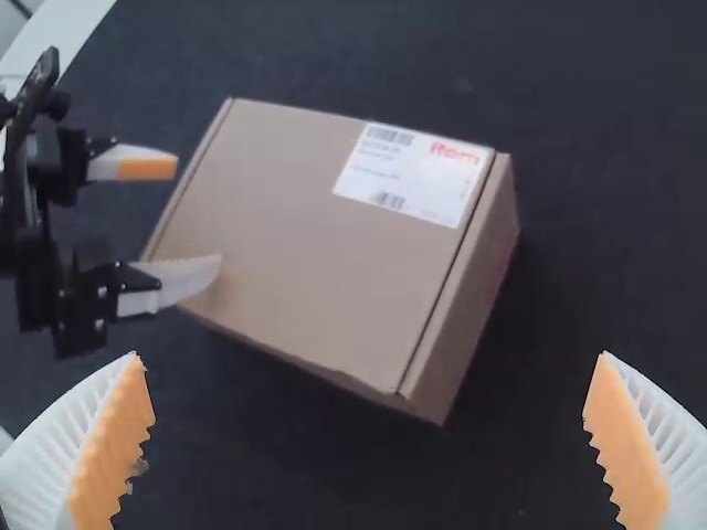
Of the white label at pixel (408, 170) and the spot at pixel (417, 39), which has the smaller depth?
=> white label at pixel (408, 170)
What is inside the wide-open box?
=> The box is actually closed, so its contents can't be seen.
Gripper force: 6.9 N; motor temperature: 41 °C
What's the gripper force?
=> 6.9 N
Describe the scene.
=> A brown cardboard box with a printed label on top rests on a dark surface. A black gripper with white and orange fingers reaches in from the left, and two more ribbed white and orange fingers show at the bottom corners.
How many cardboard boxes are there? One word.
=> One
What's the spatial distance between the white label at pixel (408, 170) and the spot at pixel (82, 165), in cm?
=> 17.7
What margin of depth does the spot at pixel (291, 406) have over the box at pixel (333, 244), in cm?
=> 7.6
